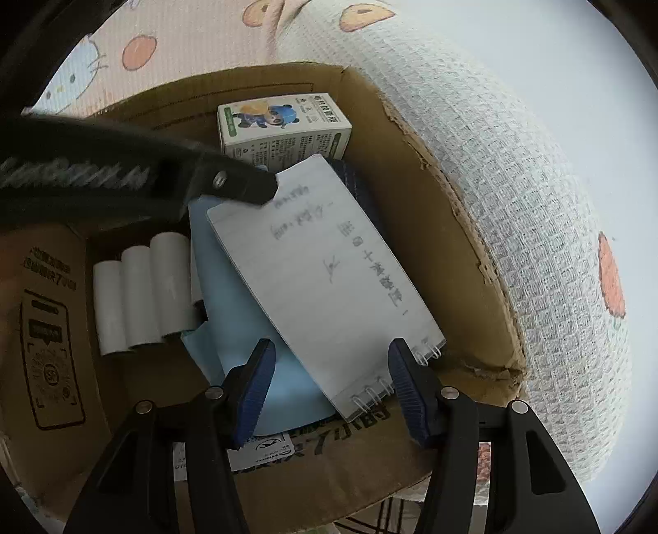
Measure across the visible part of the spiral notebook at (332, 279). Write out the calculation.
Real size ≈ 7.1 cm
Opposite edges: (271, 321), (385, 243)
Apparent size = √((385 − 271)² + (321 − 243)²) = 138 px
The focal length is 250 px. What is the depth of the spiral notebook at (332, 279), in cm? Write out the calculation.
Depth = focal length × real size / apparent size = 250 × 7.1 / 138 = 12.9 cm
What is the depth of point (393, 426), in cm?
10.3
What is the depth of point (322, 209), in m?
0.128
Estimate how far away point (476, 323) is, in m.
0.115
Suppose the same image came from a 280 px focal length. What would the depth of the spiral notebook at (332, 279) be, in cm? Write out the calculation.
Depth = focal length × real size / apparent size = 280 × 7.1 / 138 = 14.4 cm
